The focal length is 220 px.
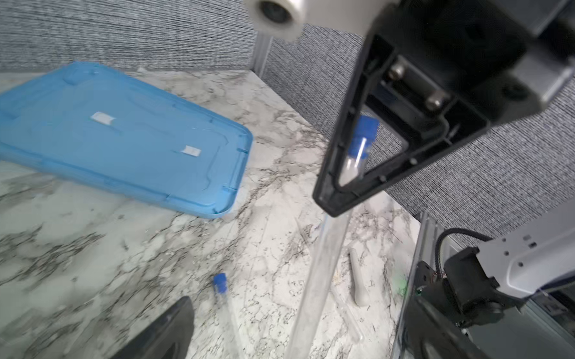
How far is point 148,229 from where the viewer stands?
0.964 feet

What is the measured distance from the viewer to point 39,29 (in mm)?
399

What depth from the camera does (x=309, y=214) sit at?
0.428 meters

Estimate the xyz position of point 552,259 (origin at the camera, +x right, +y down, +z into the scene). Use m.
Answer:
(0.312, 0.087, 0.234)

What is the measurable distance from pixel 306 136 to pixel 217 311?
468 millimetres

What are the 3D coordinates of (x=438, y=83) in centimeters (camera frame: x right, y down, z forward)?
(6.2, -3.6, 8.6)

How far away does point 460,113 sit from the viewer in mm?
87

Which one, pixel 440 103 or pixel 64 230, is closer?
pixel 440 103

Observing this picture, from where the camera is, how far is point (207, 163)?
15.75 inches

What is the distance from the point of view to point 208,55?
65.2cm

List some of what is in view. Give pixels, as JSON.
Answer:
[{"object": "clear blue-capped tubes", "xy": [325, 271]}]

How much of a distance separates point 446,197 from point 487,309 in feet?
1.217

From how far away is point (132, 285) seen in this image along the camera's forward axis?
0.816ft

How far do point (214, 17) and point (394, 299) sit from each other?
29.90 inches

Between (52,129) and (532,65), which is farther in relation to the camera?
(52,129)

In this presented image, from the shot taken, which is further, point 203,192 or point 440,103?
point 203,192

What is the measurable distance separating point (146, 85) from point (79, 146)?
184mm

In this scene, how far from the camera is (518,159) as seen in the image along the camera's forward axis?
1.580 ft
